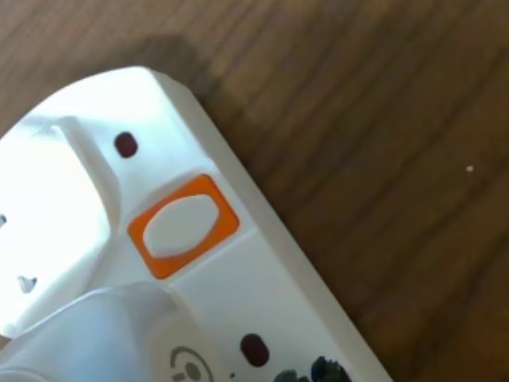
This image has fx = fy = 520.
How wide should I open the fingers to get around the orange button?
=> 1.5 centimeters
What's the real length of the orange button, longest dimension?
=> 2.2 centimeters
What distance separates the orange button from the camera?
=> 11.1 centimeters
